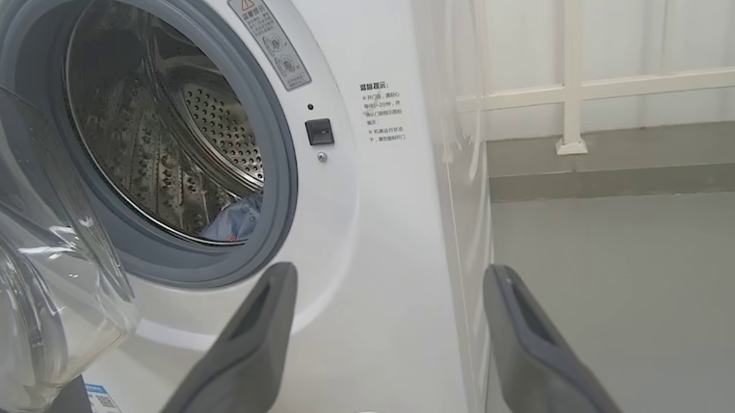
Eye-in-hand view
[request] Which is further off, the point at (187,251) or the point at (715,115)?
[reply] the point at (715,115)
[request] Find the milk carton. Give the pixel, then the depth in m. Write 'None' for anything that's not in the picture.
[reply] None
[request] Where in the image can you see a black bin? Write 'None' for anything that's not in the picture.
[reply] None
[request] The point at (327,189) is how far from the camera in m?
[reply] 0.414 meters
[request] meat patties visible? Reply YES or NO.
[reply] NO
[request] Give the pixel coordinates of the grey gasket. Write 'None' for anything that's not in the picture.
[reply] (281,172)
